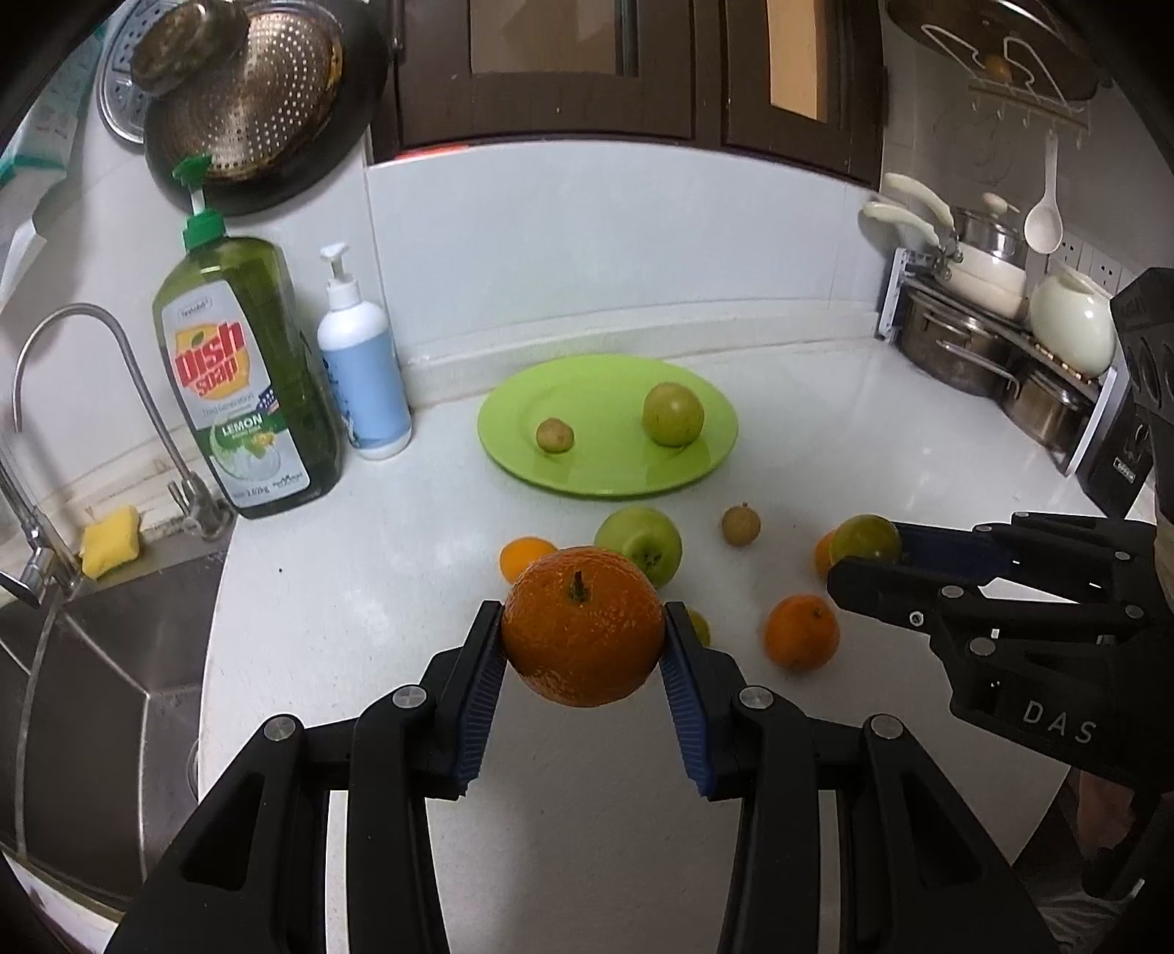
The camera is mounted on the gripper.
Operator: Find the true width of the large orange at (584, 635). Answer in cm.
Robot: Around 3.9 centimetres, I'd say.
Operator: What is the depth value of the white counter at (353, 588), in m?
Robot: It's roughly 0.266 metres from the lens.
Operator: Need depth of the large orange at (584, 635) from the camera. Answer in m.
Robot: 0.093 metres.
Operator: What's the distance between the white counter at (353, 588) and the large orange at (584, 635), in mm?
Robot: It comes to 232 millimetres.
